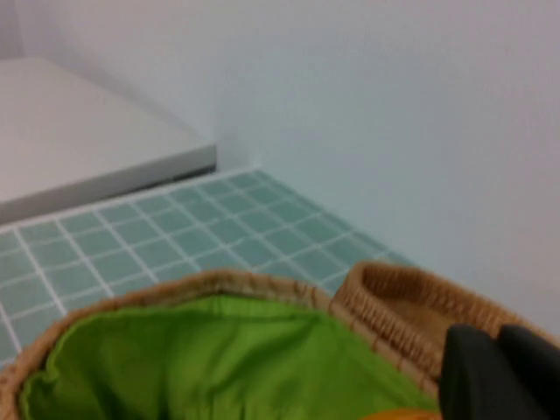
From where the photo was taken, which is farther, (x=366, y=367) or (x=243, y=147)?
(x=243, y=147)

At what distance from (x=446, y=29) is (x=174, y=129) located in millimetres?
374

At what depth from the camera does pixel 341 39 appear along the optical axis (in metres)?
0.437

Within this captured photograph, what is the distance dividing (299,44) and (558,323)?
307 millimetres

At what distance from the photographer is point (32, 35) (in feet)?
3.060

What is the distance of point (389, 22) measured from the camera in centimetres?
39.8

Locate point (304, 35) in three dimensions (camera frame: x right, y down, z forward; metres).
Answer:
(0.029, -0.159, 0.466)

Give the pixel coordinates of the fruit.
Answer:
(402, 413)

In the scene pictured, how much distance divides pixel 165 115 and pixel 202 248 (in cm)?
29.5

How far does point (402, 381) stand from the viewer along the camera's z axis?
8.38 inches

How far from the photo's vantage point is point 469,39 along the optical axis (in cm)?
35.7

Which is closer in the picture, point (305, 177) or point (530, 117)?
point (530, 117)

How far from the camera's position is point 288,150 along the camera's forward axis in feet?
1.760

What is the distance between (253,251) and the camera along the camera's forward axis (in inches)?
17.82

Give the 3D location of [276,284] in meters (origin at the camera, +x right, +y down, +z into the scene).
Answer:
(0.002, 0.034, 0.259)

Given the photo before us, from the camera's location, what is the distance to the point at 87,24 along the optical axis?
2.515ft

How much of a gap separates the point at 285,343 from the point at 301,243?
0.694 ft

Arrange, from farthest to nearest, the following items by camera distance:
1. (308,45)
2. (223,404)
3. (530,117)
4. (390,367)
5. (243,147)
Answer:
1. (243,147)
2. (308,45)
3. (530,117)
4. (223,404)
5. (390,367)
